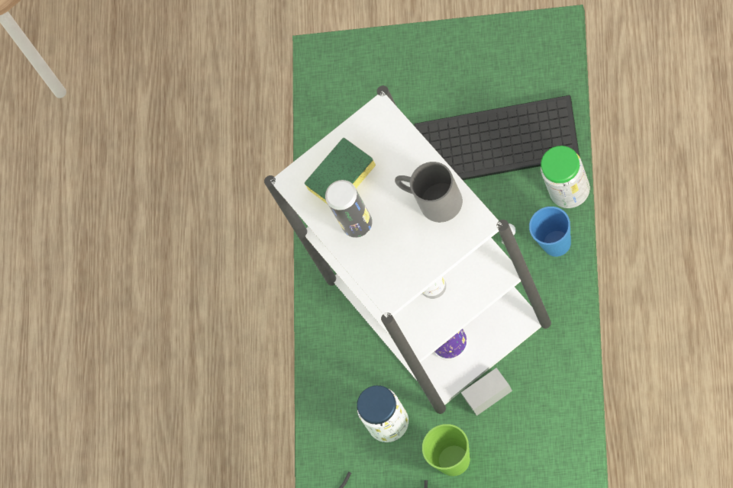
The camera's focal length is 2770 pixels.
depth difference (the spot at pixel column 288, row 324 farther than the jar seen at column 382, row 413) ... 3.5 feet
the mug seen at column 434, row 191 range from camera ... 15.3 feet
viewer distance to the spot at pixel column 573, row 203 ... 16.8 feet
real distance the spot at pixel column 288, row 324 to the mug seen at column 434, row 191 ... 4.6 feet
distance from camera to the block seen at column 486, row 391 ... 16.4 feet
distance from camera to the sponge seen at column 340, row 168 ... 15.4 feet
